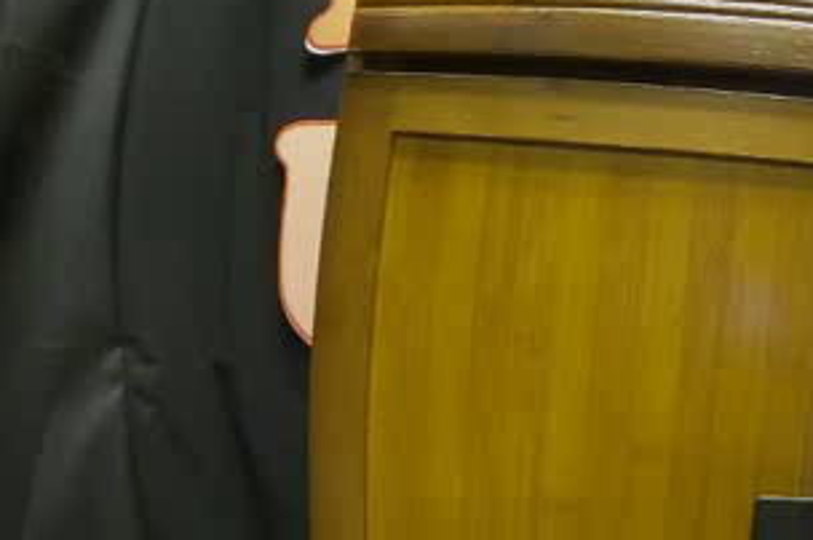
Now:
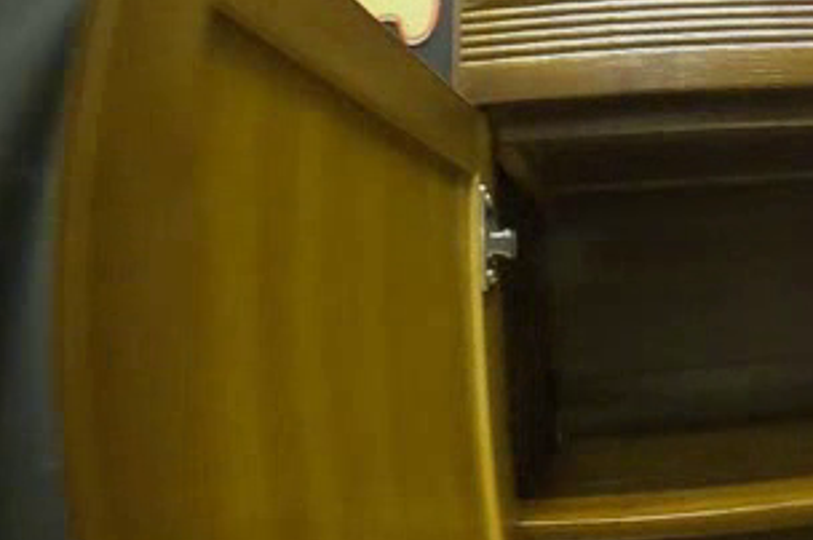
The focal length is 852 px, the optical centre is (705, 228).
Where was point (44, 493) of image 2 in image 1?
[30, 387]
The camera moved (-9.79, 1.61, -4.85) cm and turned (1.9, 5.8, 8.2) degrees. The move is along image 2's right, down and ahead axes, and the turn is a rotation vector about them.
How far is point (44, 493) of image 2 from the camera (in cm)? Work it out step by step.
Match in image 1: (30, 387)
Lens distortion: too large to triangulate
Depth ~ 86.0 cm
